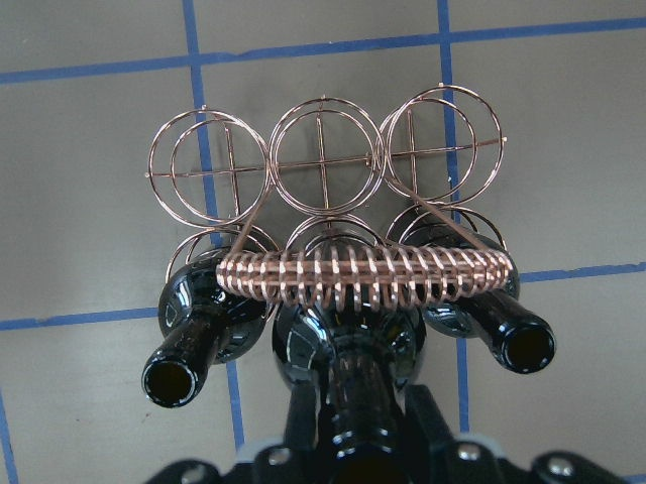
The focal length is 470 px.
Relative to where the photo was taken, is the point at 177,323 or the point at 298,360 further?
the point at 177,323

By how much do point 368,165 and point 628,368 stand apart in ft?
1.16

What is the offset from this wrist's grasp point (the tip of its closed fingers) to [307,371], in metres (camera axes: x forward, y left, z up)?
(0.033, 0.020, 0.005)

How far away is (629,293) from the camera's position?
48.5 centimetres

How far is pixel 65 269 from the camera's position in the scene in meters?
0.47

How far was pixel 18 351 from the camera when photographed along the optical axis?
0.47 m

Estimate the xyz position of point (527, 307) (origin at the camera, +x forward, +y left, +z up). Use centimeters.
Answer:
(48.4, -20.6, -7.1)

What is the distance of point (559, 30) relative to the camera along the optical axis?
1.466 ft

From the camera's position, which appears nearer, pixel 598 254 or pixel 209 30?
pixel 209 30

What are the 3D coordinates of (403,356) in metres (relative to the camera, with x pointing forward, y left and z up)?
(0.198, -0.031, -0.050)

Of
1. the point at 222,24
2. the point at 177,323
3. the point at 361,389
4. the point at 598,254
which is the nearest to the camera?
the point at 361,389

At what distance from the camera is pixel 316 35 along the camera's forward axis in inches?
17.37

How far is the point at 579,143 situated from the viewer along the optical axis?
462mm

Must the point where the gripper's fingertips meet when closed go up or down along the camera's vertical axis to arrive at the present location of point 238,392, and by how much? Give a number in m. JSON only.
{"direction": "down", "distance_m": 0.101}

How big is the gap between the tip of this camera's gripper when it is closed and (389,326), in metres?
0.04

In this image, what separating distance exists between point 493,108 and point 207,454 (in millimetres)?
463

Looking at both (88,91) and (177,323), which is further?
(88,91)

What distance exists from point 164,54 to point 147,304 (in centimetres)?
24.4

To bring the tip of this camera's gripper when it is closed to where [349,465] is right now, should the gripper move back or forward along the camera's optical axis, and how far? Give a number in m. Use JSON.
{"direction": "back", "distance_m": 0.047}

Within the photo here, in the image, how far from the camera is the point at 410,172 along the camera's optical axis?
0.46m

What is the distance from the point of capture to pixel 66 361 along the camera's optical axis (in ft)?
1.57

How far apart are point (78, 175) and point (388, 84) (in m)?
0.31

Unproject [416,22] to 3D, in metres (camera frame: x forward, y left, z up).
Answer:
(0.442, -0.083, 0.206)

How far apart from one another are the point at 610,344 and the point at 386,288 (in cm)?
45.8

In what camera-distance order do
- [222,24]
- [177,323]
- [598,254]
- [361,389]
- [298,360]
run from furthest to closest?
[598,254], [222,24], [177,323], [298,360], [361,389]

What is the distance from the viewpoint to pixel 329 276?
0.468 feet

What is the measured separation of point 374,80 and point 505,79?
0.416ft
